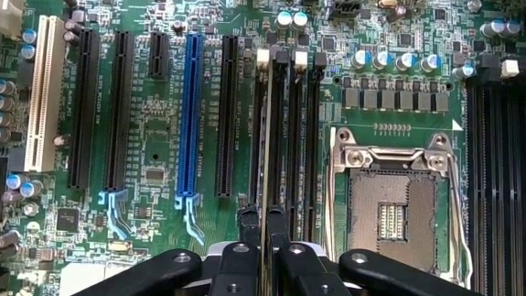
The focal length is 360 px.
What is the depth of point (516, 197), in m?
0.20
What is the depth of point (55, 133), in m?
0.20
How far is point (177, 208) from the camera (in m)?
0.19
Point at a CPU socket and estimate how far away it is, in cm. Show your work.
Location: (389, 213)
Endpoints: (347, 218), (433, 221)
Size in pixels = √((433 - 347)² + (221 - 218)²) = 86 px
True size ≈ 4.8 cm
Distance from the camera = focal length · true size / size in pixels = 360 · 4.8 / 86 = 20.1 cm
